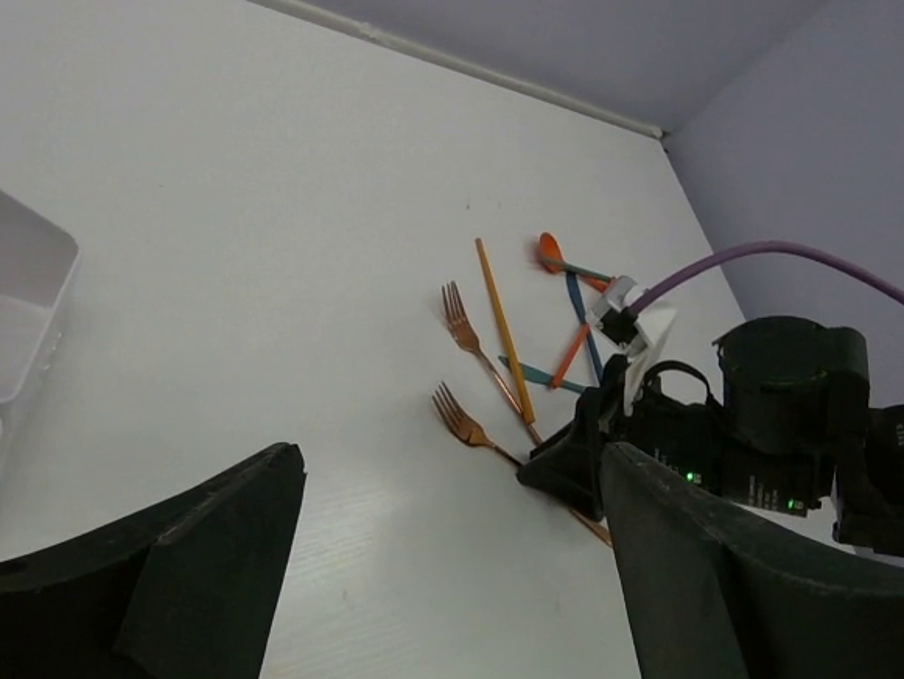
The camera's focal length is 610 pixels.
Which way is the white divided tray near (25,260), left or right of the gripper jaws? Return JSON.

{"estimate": "left"}

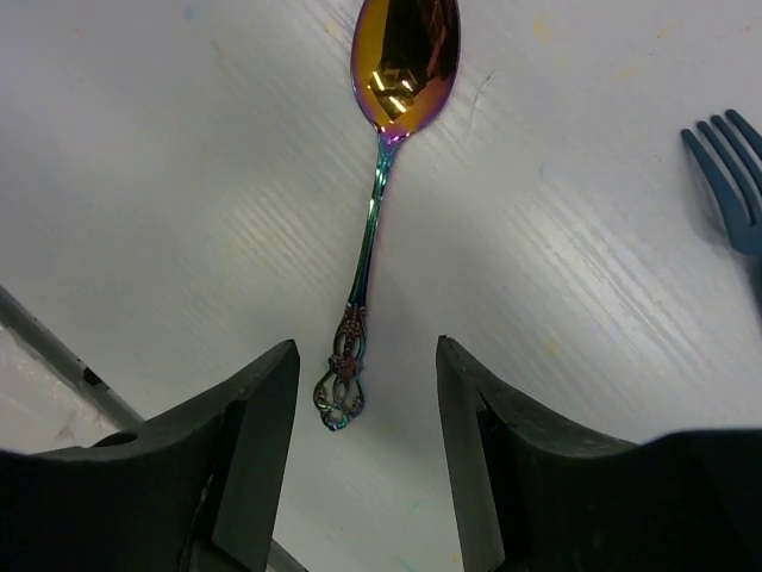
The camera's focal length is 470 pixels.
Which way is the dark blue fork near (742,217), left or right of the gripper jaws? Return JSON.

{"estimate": "right"}

